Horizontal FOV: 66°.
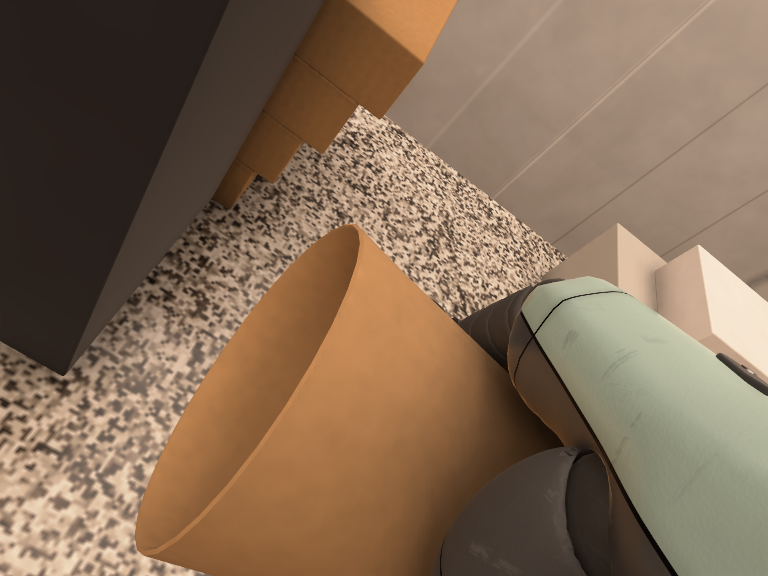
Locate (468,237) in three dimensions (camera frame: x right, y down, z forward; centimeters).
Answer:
(10.9, -6.5, 76.7)

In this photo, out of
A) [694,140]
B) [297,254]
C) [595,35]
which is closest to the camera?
[297,254]

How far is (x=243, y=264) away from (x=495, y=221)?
15.79 inches

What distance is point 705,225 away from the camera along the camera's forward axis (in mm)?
2022

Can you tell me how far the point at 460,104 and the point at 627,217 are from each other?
709 mm

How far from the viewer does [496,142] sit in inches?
79.58

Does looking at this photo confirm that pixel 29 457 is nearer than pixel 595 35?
Yes

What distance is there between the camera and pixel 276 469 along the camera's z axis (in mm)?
104

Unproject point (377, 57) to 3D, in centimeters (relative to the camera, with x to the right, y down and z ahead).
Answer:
(-0.5, -16.5, 42.7)

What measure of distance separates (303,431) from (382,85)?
379 millimetres

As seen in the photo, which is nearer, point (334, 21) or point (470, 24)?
point (334, 21)

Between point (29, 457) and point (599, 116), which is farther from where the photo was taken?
point (599, 116)

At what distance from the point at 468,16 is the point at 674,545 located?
75.02 inches

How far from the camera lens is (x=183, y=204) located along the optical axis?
16.18 inches

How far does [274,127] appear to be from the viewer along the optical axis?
1.611 ft

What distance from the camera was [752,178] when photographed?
1.870 metres

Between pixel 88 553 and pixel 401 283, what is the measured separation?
346 mm

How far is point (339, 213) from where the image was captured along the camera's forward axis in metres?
0.654

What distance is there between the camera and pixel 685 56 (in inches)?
66.34

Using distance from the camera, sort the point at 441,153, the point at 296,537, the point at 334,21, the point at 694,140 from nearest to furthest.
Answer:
the point at 296,537 → the point at 334,21 → the point at 694,140 → the point at 441,153

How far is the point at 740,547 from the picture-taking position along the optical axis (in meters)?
0.067

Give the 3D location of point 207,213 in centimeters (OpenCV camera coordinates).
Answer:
(-16.5, -6.9, 55.4)

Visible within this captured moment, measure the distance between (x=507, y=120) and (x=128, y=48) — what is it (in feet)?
6.129
